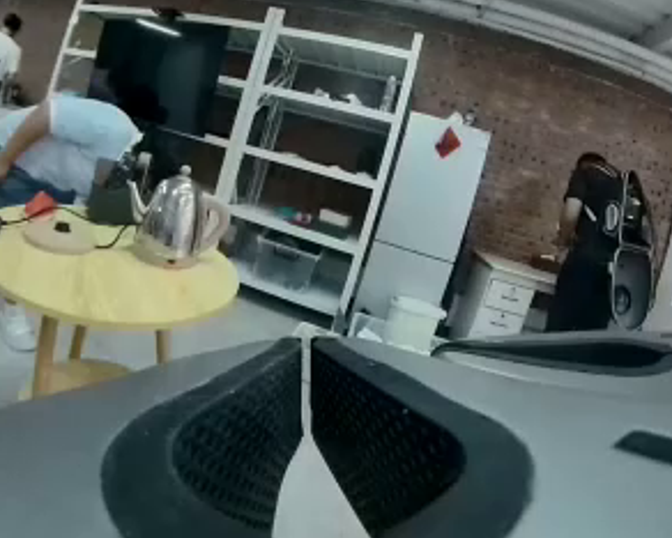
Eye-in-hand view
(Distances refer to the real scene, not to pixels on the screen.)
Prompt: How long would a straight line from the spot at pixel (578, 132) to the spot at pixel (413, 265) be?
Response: Around 1.85 m.

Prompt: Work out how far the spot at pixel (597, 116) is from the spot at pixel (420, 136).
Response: Close to 1.76 m.

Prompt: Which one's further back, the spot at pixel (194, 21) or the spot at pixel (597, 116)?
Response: The spot at pixel (597, 116), it's more distant.

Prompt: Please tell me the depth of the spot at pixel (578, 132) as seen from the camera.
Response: I'd estimate 2.41 m.

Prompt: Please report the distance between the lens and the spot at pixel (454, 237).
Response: It's roughly 2.11 m from the lens.

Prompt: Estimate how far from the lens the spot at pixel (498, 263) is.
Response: Maybe 2.33 m.

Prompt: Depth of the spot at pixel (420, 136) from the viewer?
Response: The camera is 1.99 m from the spot at pixel (420, 136).

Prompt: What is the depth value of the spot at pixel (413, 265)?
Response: It's 2.18 m away.

